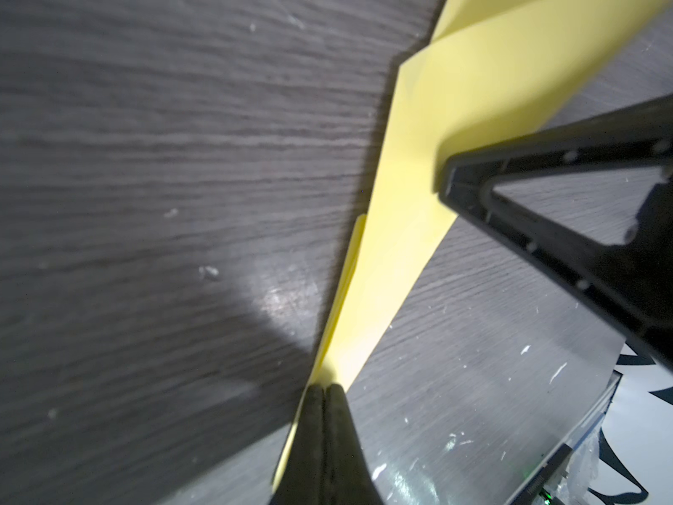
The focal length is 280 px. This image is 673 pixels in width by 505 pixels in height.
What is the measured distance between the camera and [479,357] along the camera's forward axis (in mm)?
165

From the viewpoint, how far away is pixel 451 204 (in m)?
0.094

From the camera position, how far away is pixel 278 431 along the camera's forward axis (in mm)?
94

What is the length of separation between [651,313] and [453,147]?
0.209ft

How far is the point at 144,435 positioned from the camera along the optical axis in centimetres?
6.8

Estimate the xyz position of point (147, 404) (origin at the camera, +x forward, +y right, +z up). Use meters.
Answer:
(0.066, -0.045, -0.034)

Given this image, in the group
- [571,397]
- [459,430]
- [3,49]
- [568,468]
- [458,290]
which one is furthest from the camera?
[568,468]

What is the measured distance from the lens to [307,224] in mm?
75

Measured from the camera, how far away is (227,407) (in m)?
0.079

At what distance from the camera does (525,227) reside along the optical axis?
0.086 meters

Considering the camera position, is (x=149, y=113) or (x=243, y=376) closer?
(x=149, y=113)

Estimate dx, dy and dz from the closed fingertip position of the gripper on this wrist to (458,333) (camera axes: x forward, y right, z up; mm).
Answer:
(47, 65, 11)

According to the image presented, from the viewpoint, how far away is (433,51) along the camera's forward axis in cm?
7.7

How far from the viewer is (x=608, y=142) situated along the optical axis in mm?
71

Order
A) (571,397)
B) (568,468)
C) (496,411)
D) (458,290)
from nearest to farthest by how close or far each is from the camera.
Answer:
(458,290)
(496,411)
(571,397)
(568,468)

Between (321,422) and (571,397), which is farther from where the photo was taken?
(571,397)

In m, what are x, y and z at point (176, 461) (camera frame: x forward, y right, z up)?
(0.075, -0.044, -0.053)

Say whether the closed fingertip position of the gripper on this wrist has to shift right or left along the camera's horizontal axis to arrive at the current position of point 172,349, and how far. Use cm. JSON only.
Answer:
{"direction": "left", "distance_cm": 3.2}

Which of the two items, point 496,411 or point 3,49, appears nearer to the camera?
point 3,49

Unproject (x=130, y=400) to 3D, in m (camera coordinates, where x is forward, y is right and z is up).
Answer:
(0.063, -0.048, -0.032)

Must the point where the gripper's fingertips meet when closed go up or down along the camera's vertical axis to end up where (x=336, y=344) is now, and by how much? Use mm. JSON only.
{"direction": "up", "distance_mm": 19}

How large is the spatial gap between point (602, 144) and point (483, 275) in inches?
2.97

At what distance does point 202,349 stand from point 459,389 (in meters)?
0.146

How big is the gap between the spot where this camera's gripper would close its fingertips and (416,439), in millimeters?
85

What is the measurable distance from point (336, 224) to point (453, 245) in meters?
0.059

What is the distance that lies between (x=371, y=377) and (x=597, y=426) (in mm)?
619
